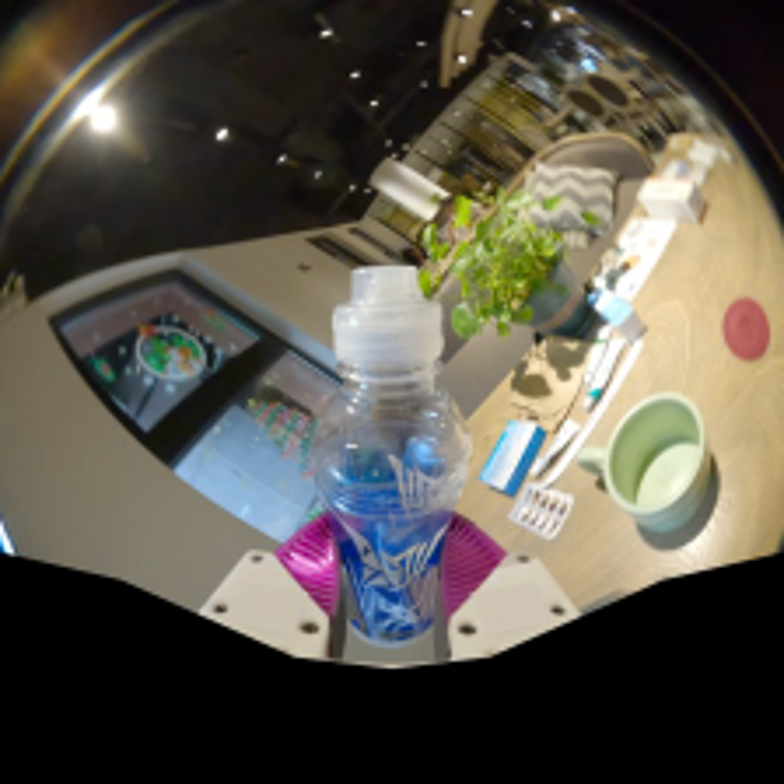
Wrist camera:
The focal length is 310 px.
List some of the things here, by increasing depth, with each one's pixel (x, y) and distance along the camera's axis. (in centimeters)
white blister pack: [544, 512], 31.8 cm
green potted plant: [509, 267], 40.4 cm
blue and white box: [519, 442], 40.7 cm
zigzag patterned pillow: [575, 190], 88.8 cm

